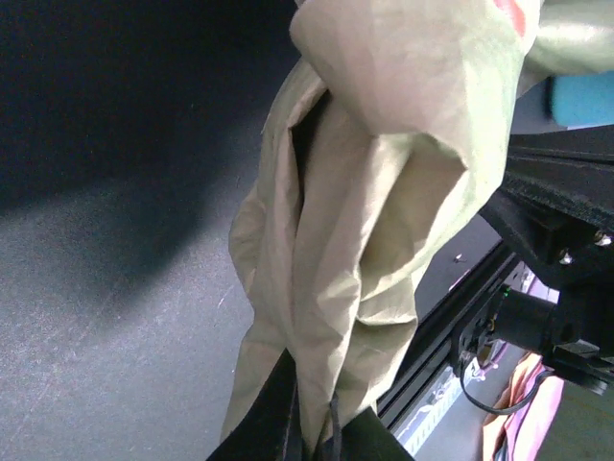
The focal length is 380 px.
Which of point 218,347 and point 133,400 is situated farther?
point 218,347

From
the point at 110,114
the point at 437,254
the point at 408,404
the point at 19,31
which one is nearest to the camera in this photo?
the point at 19,31

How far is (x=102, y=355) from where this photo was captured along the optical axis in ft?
0.451

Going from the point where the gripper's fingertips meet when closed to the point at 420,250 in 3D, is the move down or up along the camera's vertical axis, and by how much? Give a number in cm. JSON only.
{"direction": "up", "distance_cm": 3.0}

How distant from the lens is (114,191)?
126 millimetres

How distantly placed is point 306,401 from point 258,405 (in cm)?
1.2

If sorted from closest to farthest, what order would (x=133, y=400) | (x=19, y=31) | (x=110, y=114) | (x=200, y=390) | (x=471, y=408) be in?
(x=19, y=31)
(x=110, y=114)
(x=133, y=400)
(x=200, y=390)
(x=471, y=408)

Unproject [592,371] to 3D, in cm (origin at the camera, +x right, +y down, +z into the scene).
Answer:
(27.0, 13.1, 35.2)

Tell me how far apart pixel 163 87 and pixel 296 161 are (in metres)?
0.079

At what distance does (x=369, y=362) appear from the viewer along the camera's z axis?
7.5 cm

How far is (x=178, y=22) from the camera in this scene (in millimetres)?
126

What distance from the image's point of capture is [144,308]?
0.144 m

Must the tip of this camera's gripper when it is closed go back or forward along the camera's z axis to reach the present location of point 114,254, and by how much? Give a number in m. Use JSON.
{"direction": "forward", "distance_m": 0.036}

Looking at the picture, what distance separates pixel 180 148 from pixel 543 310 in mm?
428

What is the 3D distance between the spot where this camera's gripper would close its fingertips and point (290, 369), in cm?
2.2

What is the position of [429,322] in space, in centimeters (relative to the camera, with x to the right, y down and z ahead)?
(11.5, 8.4, 35.5)

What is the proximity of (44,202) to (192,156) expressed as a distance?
5.1 centimetres

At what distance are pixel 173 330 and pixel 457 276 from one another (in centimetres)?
29.2

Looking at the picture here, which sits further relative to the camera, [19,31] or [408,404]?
[408,404]

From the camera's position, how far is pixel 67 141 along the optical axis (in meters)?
0.113

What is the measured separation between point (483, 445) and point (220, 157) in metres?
0.708

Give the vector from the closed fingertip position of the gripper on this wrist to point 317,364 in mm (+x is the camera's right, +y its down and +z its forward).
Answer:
(1, -9, -27)

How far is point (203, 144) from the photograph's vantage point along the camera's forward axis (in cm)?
14.4

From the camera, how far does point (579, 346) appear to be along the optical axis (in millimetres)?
152

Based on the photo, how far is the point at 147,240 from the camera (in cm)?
13.8

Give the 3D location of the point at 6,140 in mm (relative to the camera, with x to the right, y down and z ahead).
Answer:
(-84, -26, 103)

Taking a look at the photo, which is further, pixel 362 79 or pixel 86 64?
pixel 86 64
